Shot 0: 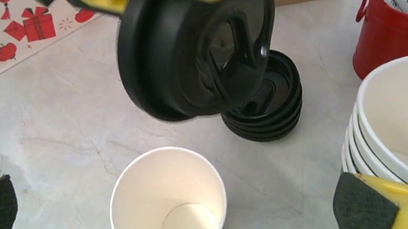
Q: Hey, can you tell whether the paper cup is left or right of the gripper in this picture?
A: Right.
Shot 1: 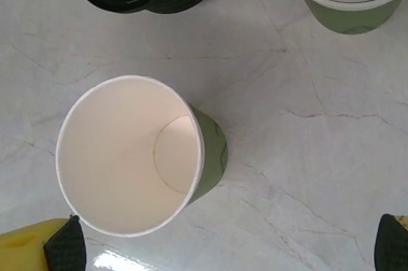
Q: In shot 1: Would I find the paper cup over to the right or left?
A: Left.
